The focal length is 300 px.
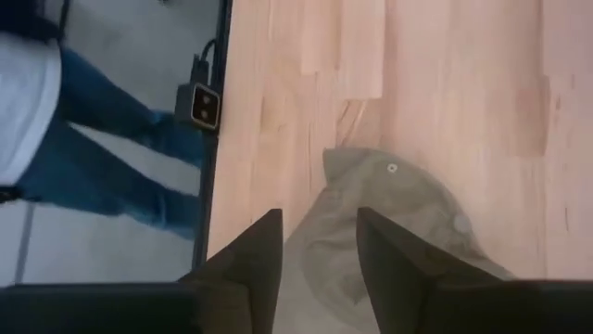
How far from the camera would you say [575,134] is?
0.253 meters

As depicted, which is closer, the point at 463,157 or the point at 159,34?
the point at 463,157

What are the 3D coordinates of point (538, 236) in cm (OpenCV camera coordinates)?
(20.9, 5.7, 25.3)

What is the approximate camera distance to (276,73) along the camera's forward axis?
36.1 cm

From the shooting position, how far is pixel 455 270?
63 mm

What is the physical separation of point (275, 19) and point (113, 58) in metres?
1.334

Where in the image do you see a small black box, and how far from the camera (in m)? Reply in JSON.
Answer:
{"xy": [206, 104], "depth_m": 0.353}

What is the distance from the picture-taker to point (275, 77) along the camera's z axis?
0.361 meters

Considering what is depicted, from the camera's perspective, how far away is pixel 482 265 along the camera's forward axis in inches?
8.83

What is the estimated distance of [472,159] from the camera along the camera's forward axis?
27.8cm

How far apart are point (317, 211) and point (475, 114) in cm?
17.5

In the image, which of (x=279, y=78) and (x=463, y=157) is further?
(x=279, y=78)

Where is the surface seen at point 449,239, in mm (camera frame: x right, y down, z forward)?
(132, 59, 253)

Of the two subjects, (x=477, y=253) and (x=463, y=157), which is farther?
(x=463, y=157)

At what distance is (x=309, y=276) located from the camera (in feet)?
0.817

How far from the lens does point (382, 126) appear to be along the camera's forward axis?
31.0 cm

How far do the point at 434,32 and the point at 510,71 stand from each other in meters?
0.081

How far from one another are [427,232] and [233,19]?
1.131ft
